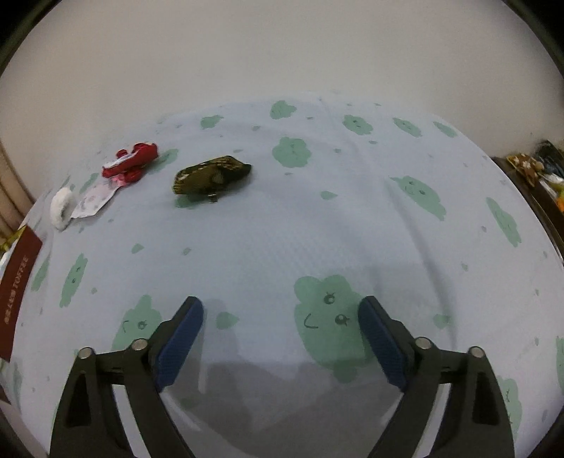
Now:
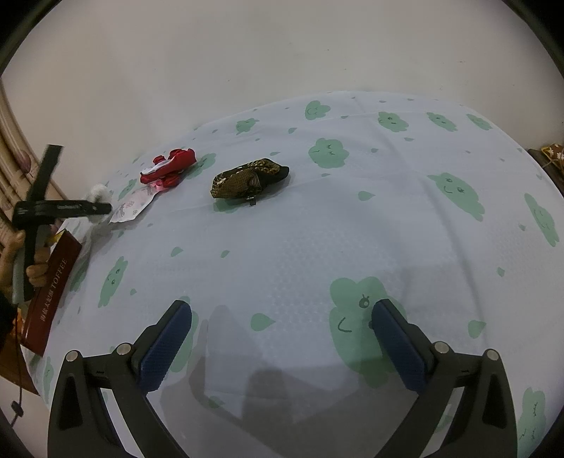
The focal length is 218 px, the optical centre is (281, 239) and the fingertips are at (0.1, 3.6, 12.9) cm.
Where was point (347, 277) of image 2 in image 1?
[312, 275]
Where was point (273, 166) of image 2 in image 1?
[235, 163]
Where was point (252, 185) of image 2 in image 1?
[215, 182]
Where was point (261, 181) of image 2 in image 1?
[223, 178]
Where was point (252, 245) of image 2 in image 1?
[214, 242]
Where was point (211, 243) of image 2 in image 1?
[173, 240]
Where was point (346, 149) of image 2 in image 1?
[310, 149]
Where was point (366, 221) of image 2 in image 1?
[328, 220]
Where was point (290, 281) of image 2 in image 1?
[254, 279]
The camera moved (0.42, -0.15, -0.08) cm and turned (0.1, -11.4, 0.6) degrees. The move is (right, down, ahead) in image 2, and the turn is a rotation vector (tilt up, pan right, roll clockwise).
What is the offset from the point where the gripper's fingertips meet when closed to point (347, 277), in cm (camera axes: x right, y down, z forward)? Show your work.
In image 1: (312, 275)
Lens distortion: too large to triangulate
Depth ≈ 12.7 cm
Right of the camera ≈ 4.1 cm
Down from the camera ≈ 2.3 cm
From the fingertips = (right, down, depth) − fingertips = (4.1, 2.3, 12.7) − (0.1, 3.6, 12.9) = (4.0, -1.3, -0.2) cm
Would closing now pinch that exact spot? maybe
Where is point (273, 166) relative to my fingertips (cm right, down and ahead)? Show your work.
In image 1: (235, 163)
Lens distortion: small
Without the rotation = (235, 163) rotated by (-0.1, 11.4, -0.6) degrees = (278, 165)
Shift in x = 278 − 273 = 5 px, too small to triangulate
Depth ≈ 19.5 cm
Right of the camera ≈ -0.7 cm
Down from the camera ≈ -6.8 cm
From the fingertips = (right, down, depth) − fingertips = (-0.7, -6.8, 19.5) − (0.1, 3.6, 12.9) = (-0.8, -10.4, 6.6) cm
Would closing now pinch that exact spot? no
